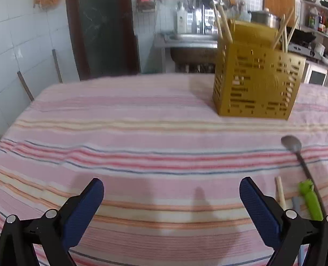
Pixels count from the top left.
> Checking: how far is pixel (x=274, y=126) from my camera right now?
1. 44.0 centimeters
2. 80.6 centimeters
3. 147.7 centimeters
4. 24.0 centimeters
4.
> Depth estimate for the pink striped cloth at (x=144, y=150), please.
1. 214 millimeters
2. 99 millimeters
1.
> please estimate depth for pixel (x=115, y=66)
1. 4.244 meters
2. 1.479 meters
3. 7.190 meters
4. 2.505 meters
2.
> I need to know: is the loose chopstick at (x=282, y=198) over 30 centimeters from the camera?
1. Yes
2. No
2.
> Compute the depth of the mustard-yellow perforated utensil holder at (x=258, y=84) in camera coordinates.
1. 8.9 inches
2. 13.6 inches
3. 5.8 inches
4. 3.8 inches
1.
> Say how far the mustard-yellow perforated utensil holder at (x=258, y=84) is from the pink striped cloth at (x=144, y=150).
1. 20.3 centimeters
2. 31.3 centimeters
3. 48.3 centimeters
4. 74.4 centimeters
1.
